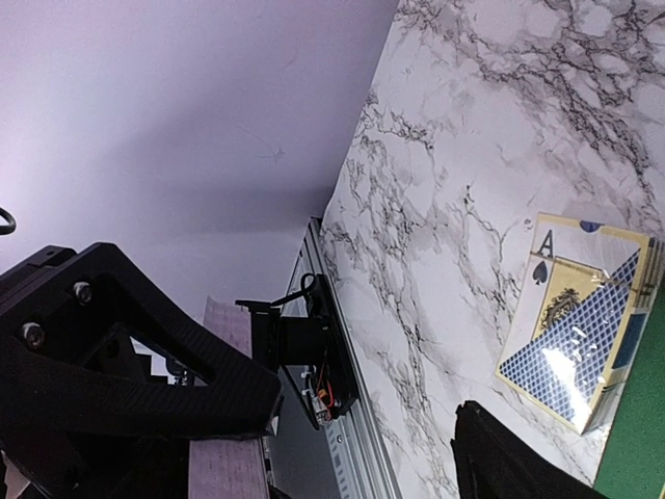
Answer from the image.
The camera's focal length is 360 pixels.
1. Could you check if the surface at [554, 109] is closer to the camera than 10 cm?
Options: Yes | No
No
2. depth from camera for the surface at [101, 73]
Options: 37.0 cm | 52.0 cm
37.0 cm
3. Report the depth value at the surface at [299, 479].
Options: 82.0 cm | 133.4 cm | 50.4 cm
50.4 cm
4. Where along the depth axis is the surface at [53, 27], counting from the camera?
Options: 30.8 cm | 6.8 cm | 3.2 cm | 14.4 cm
30.8 cm
